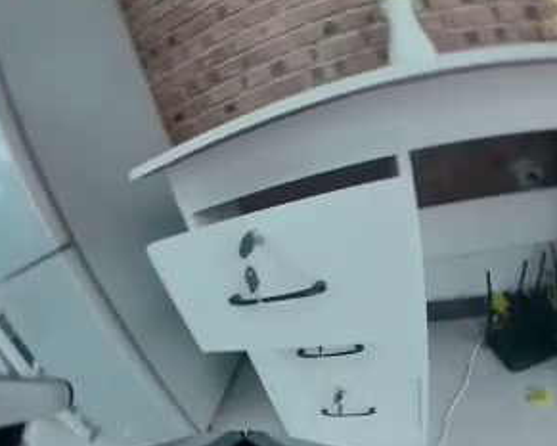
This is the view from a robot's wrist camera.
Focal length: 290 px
(1) depth from camera for the drawer near [303, 278]
Solution: Approx. 11.7 in.
(2) i need the depth for point [332, 238]
Solution: Approx. 10.8 in.
(3) I need to know which is nearer the camera, point [89, 289] or point [60, 397].
Solution: Point [60, 397].
(4) In terms of distance from the camera, by what margin does point [395, 173] exceed point [345, 226]?
Solution: Approx. 3.8 in.
(5) checking depth order, point [209, 90] or point [358, 307] nearer the camera?
Solution: Point [358, 307].
(6) Give an estimate of the distance between point [358, 307] and the drawer near [303, 278].
Solution: Approx. 2.7 in.
(7) Let me check the distance from point [345, 226] to point [209, 90].
Solution: Approx. 32.8 in.
